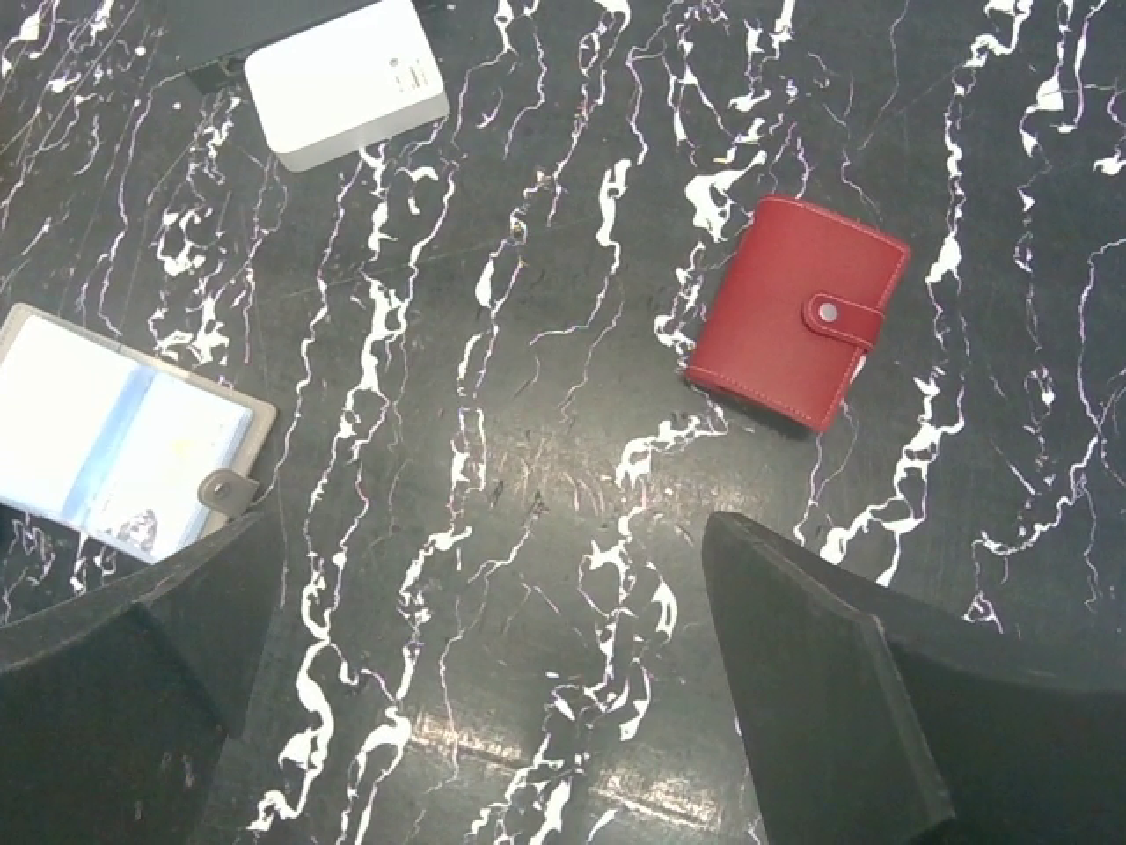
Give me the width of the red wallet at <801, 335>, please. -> Something like 7.8 cm.
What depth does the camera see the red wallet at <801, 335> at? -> 37.1 cm.
